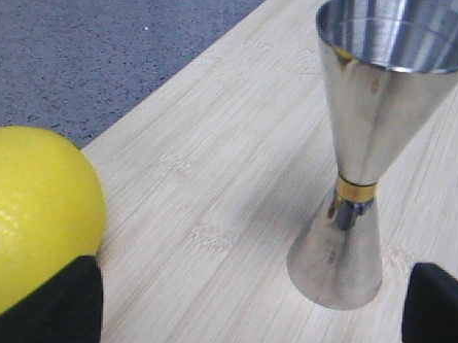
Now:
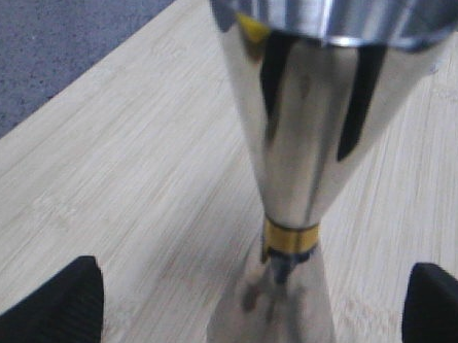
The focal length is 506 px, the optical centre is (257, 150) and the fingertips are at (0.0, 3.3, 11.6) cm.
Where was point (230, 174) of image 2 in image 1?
[306, 149]
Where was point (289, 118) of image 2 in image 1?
[362, 112]
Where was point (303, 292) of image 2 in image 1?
[361, 232]
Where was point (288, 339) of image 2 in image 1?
[347, 265]
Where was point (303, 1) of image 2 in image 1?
[376, 32]
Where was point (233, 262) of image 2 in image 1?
[307, 212]
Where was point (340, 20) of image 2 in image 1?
[401, 46]
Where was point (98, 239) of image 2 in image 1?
[207, 188]
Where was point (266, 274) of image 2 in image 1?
[335, 217]
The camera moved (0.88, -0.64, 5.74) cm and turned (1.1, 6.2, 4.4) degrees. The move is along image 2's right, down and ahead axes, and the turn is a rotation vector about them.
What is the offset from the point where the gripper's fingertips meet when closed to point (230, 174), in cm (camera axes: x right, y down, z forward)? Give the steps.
Match in image 1: (306, 149)
Lens distortion: small
Without the rotation = (306, 149) rotated by (-1.1, -6.2, -4.4) degrees = (251, 157)
Shift in x = 251 − 230 = 21 px
Pixels from centre = 251 − 257 = -6 px
Depth = (focal length × move right − pixels from centre × move ahead) ÷ shift = (506 × 0.88 − (-6) × 5.74) ÷ 21 = (445.28 − (-34.44)) ÷ 21 = 479.72 ÷ 21 = 22.8 cm
Right of the camera = (x − centre x) × depth ÷ focal length = (230 − 257) × 22.8 ÷ 506 = -1.2 cm
Down from the camera = (y − centre y) × depth ÷ focal length = (174 − 150) × 22.8 ÷ 506 = 1.1 cm
From the fingertips = (right, down, depth) − fingertips = (-1.2, 1.1, 22.8) − (0.0, 3.3, 11.6) = (-1.2, -2.2, 11.2) cm
Is that point where the fingertips would close? no
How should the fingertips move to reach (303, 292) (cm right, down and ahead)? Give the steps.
Match in image 1: (361, 232)
Lens distortion: small
Without the rotation = (361, 232) rotated by (-1.1, -6.2, -4.4) degrees = (311, 235)
Shift in y = 235 − 292 = -57 px
Pixels from centre = 235 − 150 = 85 px
Depth = (focal length × move down − pixels from centre × move ahead) ÷ shift = (506 × (-0.64) − 85 × 5.74) ÷ (-57) = (-323.84 − 487.9) ÷ (-57) = -811.74 ÷ (-57) = 14.2 cm
Right of the camera = (x − centre x) × depth ÷ focal length = (303 − 257) × 14.2 ÷ 506 = 1.3 cm
Down from the camera = (y − centre y) × depth ÷ focal length = (292 − 150) × 14.2 ÷ 506 = 4.0 cm
From the fingertips = (right, down, depth) − fingertips = (1.3, 4.0, 14.2) − (0.0, 3.3, 11.6) = (1.3, 0.7, 2.6) cm
Is that point where the fingertips would close? no
